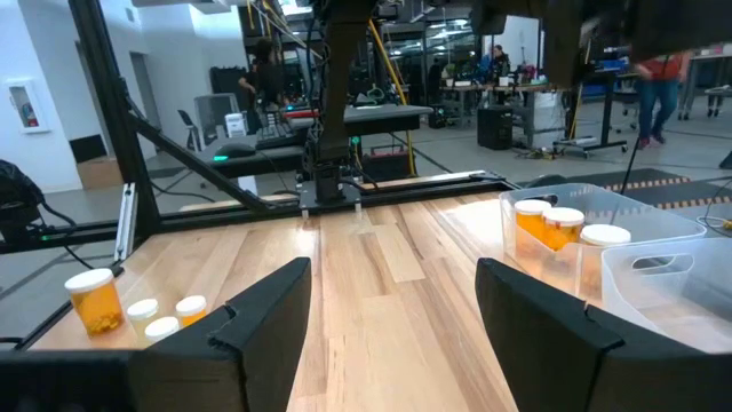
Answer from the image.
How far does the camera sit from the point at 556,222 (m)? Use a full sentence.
The point at 556,222 appears at a camera distance of 0.452 m.
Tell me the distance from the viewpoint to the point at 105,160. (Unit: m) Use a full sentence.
From the lens, the point at 105,160 is about 4.099 m away.
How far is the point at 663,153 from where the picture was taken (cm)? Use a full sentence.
The depth of the point at 663,153 is 394.8 cm.
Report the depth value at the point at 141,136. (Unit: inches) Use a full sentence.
The point at 141,136 has a depth from the camera of 28.2 in.
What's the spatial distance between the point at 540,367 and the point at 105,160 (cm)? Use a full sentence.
Measured in 3D, the distance from the point at 540,367 to the point at 105,160 is 501.7 cm.
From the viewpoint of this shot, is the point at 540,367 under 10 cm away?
yep
